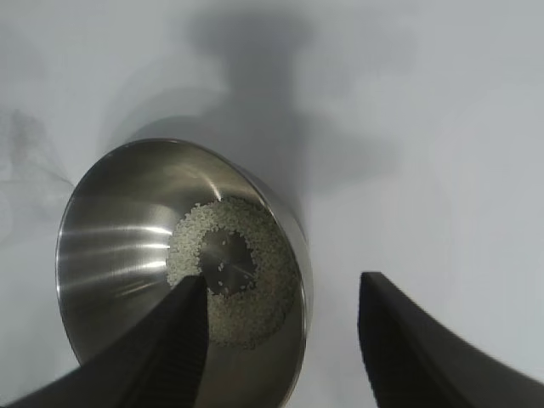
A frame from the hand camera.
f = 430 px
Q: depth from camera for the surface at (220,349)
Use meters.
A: Estimated at 0.351 meters.
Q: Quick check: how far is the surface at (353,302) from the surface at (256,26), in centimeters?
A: Somewhere around 22.9 centimeters.
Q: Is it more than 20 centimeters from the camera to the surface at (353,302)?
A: Yes.
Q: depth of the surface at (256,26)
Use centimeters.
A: The surface at (256,26) sits about 35.3 centimeters away.
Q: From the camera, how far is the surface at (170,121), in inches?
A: It's about 15.1 inches away.
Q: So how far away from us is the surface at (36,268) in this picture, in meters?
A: Around 0.442 meters.
